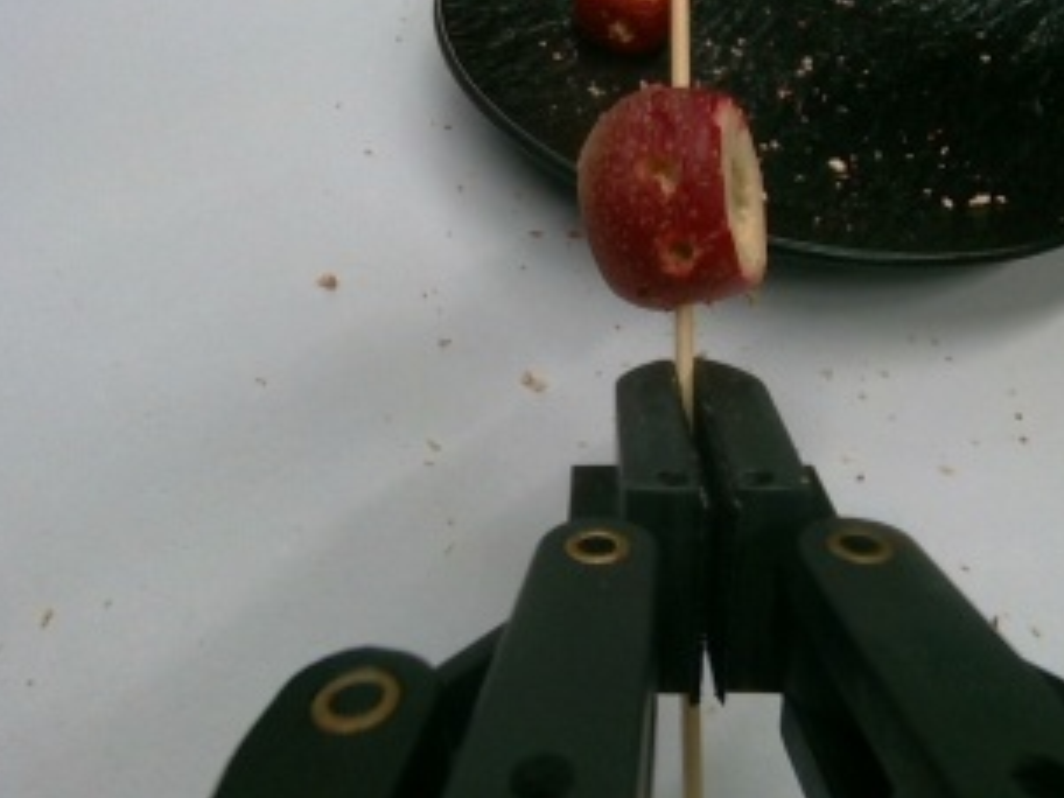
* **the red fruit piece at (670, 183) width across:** 0.024 meters
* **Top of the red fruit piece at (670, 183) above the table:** 0.074 meters
